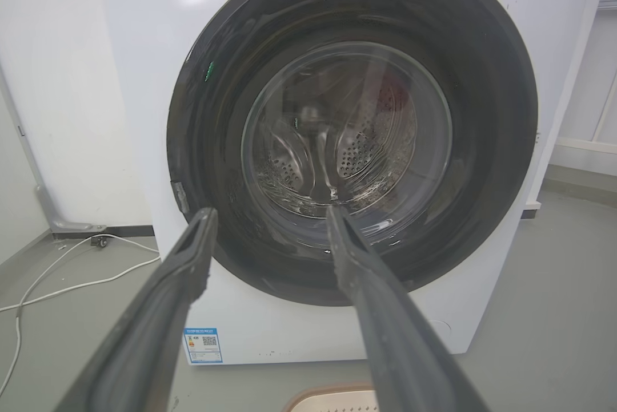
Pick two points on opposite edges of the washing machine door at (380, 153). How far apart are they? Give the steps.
Physical size: about 48.5 cm
Endpoints: (167, 153), (531, 153)
Size in pixels = 531 - 167 = 364 px
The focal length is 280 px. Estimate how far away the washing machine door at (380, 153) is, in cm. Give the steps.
Distance from the camera = focal length * physical size / size in pixels = 280 * 48.5 / 364 = 37.3 cm
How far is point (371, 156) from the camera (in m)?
0.459
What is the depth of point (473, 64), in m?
0.329
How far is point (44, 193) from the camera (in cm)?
103.9
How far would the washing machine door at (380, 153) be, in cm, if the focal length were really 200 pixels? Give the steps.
Distance from the camera = focal length * physical size / size in pixels = 200 * 48.5 / 364 = 26.6 cm
